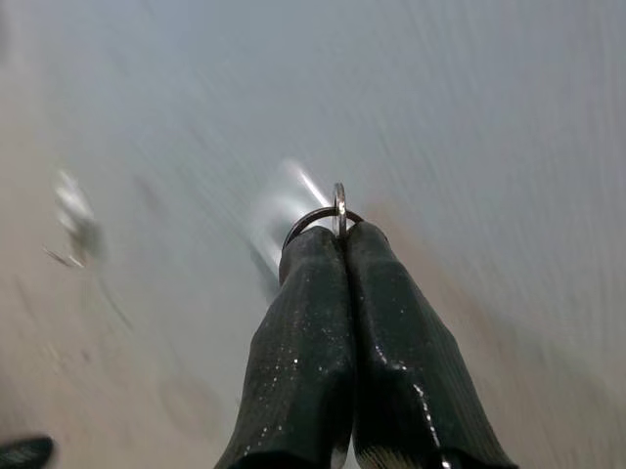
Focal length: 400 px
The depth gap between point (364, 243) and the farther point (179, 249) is 112 mm.
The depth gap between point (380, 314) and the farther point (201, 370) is 172 mm.
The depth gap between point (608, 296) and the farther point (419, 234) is 28 mm.
